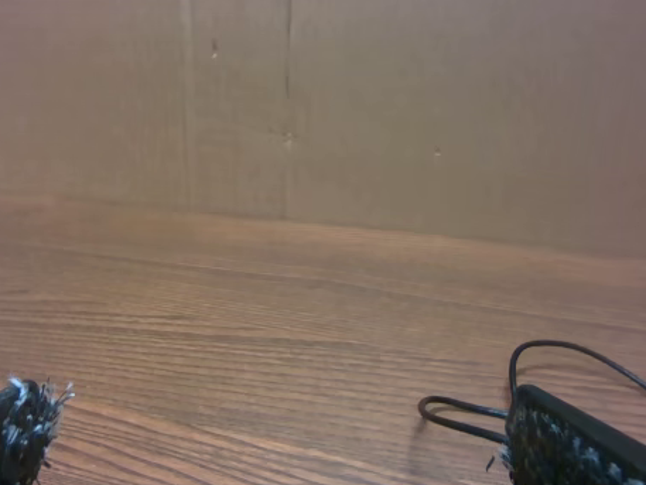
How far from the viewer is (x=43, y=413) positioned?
0.08m

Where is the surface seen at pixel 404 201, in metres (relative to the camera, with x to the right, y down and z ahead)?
(0.108, -0.055, 0.623)

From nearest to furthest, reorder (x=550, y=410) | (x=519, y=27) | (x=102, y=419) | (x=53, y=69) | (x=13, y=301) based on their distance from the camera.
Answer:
(x=550, y=410) < (x=102, y=419) < (x=13, y=301) < (x=519, y=27) < (x=53, y=69)

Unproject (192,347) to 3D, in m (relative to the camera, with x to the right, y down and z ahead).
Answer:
(-0.115, 0.092, 0.396)

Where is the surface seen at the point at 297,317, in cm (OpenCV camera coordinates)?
(-2.5, 7.2, 44.4)

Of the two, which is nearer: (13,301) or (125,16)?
(13,301)

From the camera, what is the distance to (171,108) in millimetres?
626

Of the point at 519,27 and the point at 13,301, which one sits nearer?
the point at 13,301

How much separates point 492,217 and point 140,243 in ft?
1.49

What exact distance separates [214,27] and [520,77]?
37.6 centimetres

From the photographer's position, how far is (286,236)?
0.61 meters

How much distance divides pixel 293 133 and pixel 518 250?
12.80 inches

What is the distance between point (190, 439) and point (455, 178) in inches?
17.53

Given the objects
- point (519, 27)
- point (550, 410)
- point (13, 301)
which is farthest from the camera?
point (519, 27)

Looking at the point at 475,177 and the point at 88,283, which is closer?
the point at 88,283

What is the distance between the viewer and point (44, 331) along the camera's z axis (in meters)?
0.40

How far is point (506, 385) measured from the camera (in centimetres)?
37.5

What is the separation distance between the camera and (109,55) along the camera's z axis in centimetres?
61.1

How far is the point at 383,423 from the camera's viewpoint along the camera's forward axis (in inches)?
13.08

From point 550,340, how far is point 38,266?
1.789ft

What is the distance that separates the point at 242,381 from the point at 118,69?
0.49 m

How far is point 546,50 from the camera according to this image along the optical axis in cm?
52.5

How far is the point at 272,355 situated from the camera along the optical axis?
0.39 m
